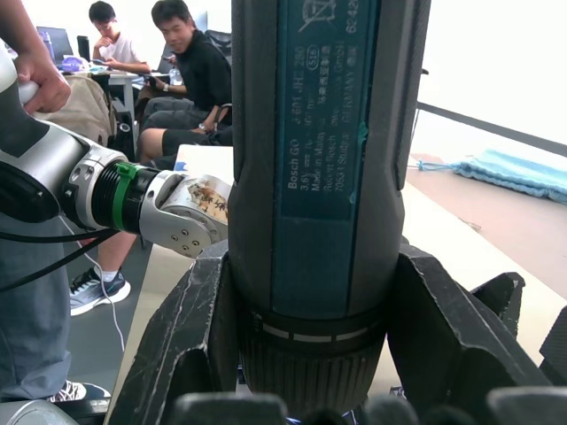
Range to the point at (195, 226), in mm?
253 millimetres

Range to the point at (435, 218), in mm?
463 millimetres

Range to the point at (513, 304), in mm?
107 millimetres

Range to the point at (226, 271), in mm?
76 millimetres

Range to the point at (317, 370), in mm?
76 millimetres

Range to the point at (111, 210), in mm?
258 millimetres

Tell me the distance between the camera and the point at (27, 195). (Unit: mm)
239 millimetres

